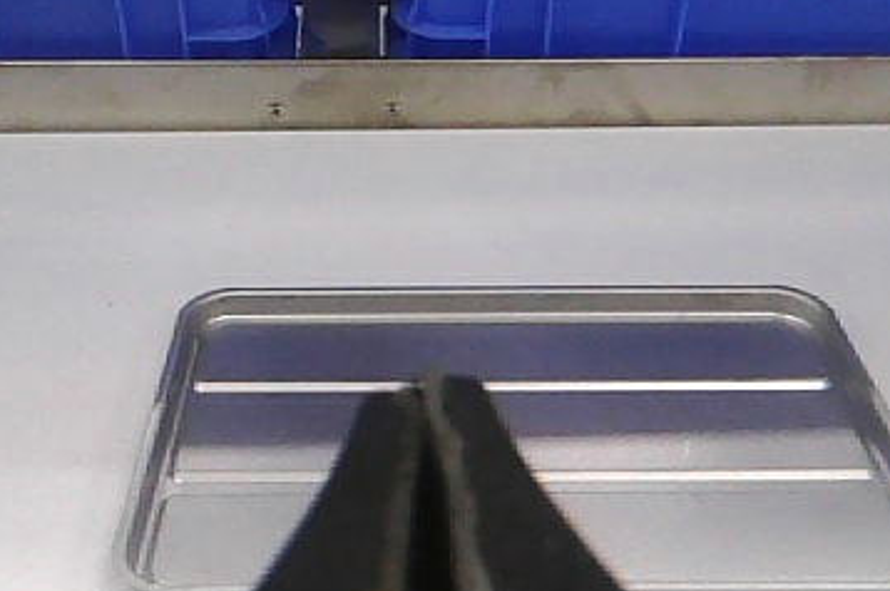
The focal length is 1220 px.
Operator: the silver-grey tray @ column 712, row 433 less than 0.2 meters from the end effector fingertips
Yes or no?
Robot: no
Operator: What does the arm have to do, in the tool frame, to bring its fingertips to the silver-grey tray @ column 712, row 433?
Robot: right by 0.095 meters, down by 0.156 meters and forward by 0.242 meters
